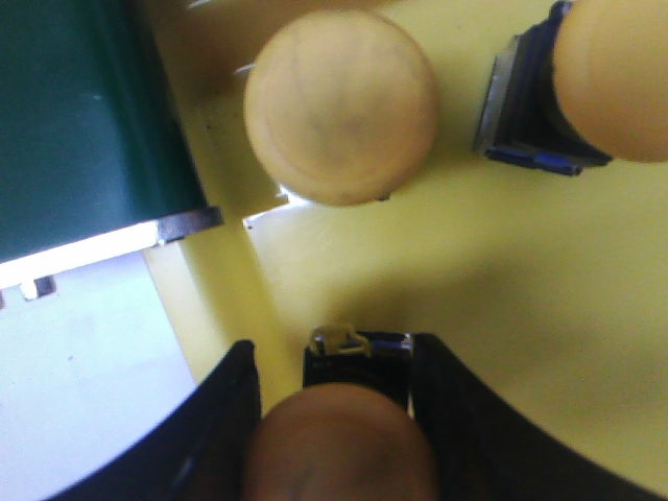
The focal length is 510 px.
**Question:** Along the viewing direction, how far away is the point at [240, 34] in centimeters? Leave out the unit.
**Answer:** 16.0

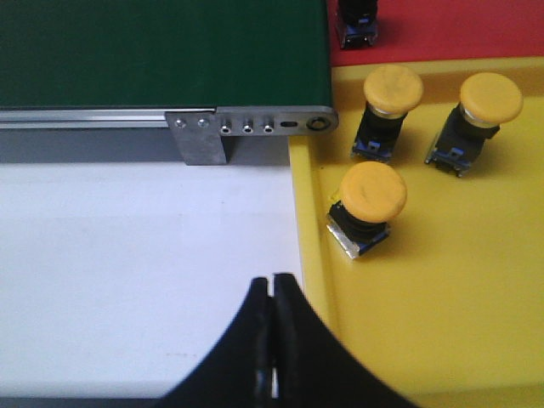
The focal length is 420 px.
**Question:** Along the viewing direction, how far away is the point at [331, 297] in centimeters? Leave out the unit.
**Answer:** 27.9

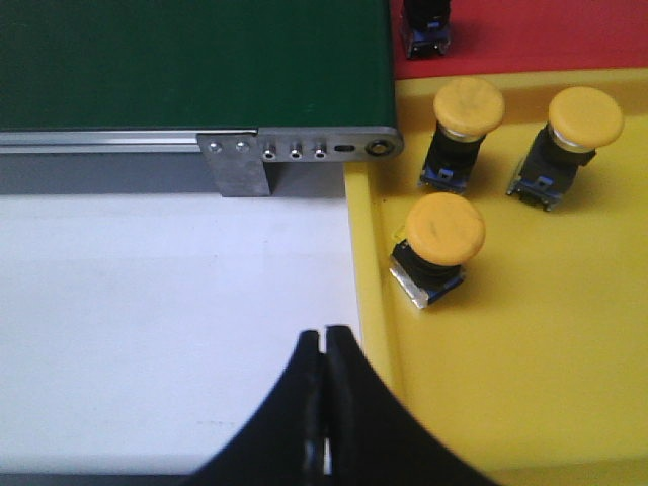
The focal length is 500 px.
**Question:** Along the viewing direction, how far away is the point at [15, 85] in centimeters? Leave out the unit.
**Answer:** 28.8

